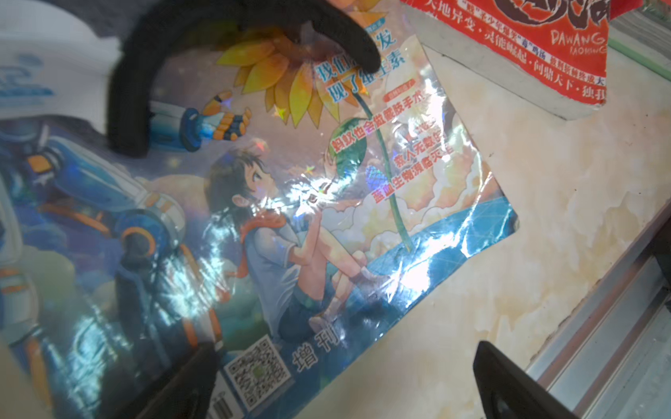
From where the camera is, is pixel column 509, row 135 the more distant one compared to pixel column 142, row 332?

yes

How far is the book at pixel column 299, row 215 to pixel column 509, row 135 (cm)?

About 13.8 cm.

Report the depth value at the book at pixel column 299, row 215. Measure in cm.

11.1 cm, roughly.

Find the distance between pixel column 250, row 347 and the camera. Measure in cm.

It's roughly 10.3 cm from the lens.

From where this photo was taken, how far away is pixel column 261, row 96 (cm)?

Estimated at 11.0 cm.

